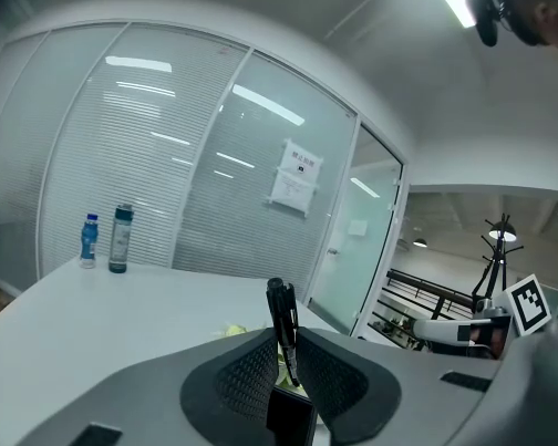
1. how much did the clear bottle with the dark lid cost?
can't tell from the photo
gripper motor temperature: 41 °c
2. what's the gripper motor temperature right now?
the gripper motor is at 41 °c.
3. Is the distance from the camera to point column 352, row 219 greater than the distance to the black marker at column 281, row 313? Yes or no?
Yes.
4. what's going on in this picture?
a gripper is holding a black pen over a white table with two bottles on it, in front of frosted glass walls with a paper sign.
